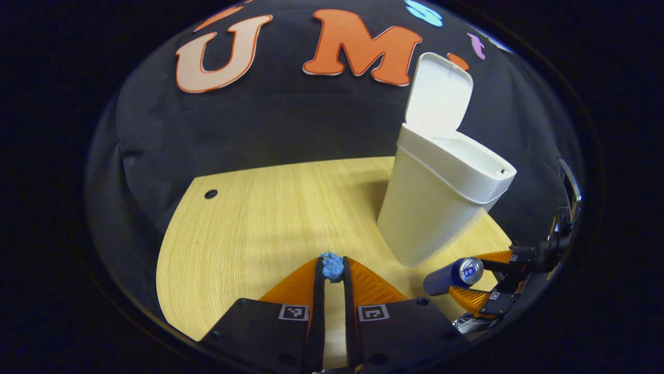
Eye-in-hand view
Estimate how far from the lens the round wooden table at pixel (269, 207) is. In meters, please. 0.285
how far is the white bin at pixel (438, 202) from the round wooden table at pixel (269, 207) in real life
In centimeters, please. 26.3
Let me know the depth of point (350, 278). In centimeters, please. 9.6
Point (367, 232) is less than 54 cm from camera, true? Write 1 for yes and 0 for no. 1
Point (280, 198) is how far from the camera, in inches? 12.0
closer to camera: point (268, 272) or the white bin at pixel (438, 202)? white bin at pixel (438, 202)
